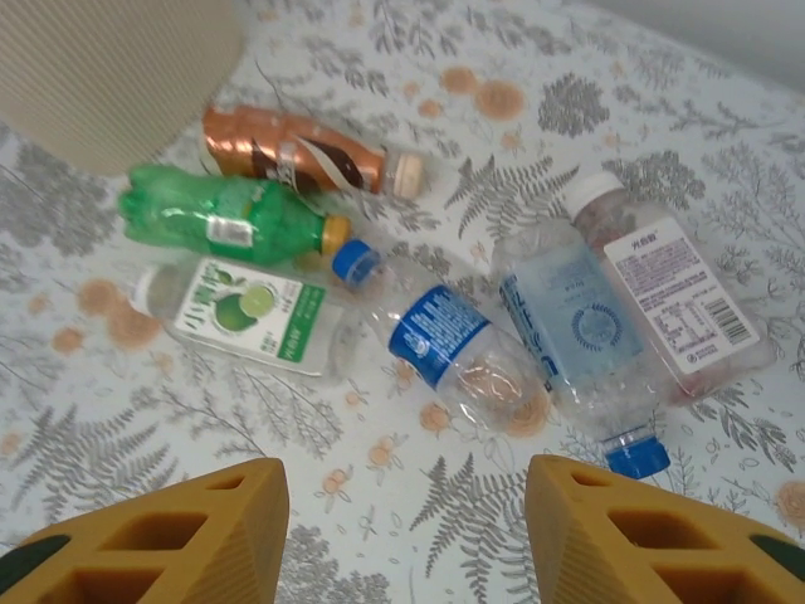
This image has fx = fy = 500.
### If you cut the photo in half but wanted to keep the green bottle at (253, 220), which half would you keep, left or right?
left

### Viewed in portrait after an anticlockwise quarter-turn, does the copper-wrapped bottle at (249, 141) lie toward the top or bottom?
bottom

